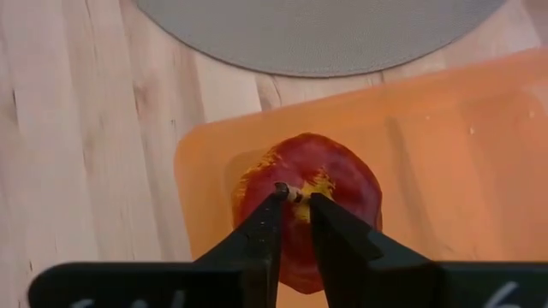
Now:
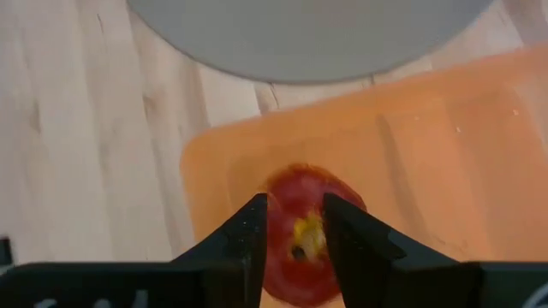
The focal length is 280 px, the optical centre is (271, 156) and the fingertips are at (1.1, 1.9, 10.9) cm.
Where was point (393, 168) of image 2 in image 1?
[402, 171]
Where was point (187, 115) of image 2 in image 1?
[181, 108]
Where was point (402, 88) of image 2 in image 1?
[414, 86]
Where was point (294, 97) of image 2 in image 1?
[298, 92]
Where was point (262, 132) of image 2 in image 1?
[263, 128]
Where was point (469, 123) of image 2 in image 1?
[483, 124]
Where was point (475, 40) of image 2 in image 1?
[491, 37]
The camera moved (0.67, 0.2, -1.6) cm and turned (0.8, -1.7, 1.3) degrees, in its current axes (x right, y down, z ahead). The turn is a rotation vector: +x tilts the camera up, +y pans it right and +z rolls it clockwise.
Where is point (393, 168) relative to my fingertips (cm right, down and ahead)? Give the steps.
Match in image 1: (402, 171)
Lens distortion: small
Corrected for the turn = (402, 171) rotated by (-0.8, 1.7, -1.3) degrees = (413, 172)
Shift in x = 413 - 393 = 20 px
Pixels from centre = 413 - 271 = 142 px
Depth = (focal length · move right - pixels from centre · move ahead) / shift = (280 · 0.67 - 142 · (-1.6)) / 20 = (187.6 - (-227.2)) / 20 = 414.8 / 20 = 20.7 cm
Right of the camera = (x - centre x) · depth / focal length = (393 - 271) · 20.7 / 280 = 9.0 cm
Down from the camera = (y - centre y) · depth / focal length = (168 - 156) · 20.7 / 280 = 0.9 cm
Offset = (right, down, depth) - fingertips = (9.0, 0.9, 20.7) - (1.1, 1.9, 10.9) = (7.9, -1.0, 9.8) cm
Between the fingers? no
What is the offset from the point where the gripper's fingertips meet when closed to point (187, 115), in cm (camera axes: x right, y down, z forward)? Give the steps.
Match in image 1: (181, 108)
Lens distortion: small
Corrected for the turn = (181, 108) rotated by (-0.8, 1.7, -1.3) degrees = (189, 114)
Shift in x = 189 - 187 = 2 px, too small to triangulate
Estimated depth ≈ 22.3 cm
Right of the camera = (x - centre x) · depth / focal length = (187 - 271) · 22.3 / 280 = -6.7 cm
Down from the camera = (y - centre y) · depth / focal length = (115 - 156) · 22.3 / 280 = -3.3 cm
Offset = (right, down, depth) - fingertips = (-6.7, -3.3, 22.3) - (1.1, 1.9, 10.9) = (-7.8, -5.2, 11.4) cm
Between the fingers? no
